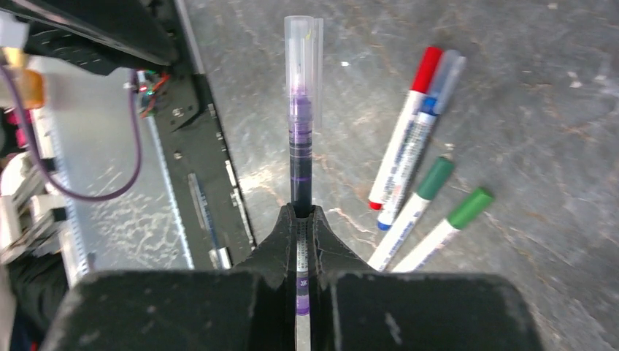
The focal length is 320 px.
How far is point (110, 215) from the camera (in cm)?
52.8
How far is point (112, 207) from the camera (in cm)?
52.3
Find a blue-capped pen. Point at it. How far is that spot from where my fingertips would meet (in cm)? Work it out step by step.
Where the fingertips would meet: at (304, 212), depth ≈ 15.0 cm
Blue-capped pen: at (452, 62), depth ≈ 20.7 cm
Ahead = object depth - fingertip depth = 20.7 - 15.0 = 5.7 cm
Right of the fingertips ≈ 9.7 cm
Down from the fingertips ≈ -9.2 cm
Total distance = sqrt(ahead^2 + right^2 + down^2) = sqrt(5.7^2 + 9.7^2 + (-9.2)^2) = 14.5 cm
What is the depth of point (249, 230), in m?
0.343
